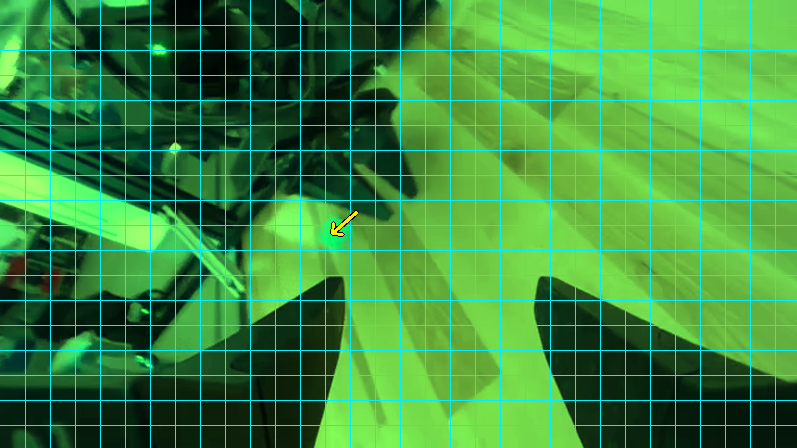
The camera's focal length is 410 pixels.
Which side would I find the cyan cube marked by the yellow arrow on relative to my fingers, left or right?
Left.
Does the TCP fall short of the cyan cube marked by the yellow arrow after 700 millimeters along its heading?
Nope.
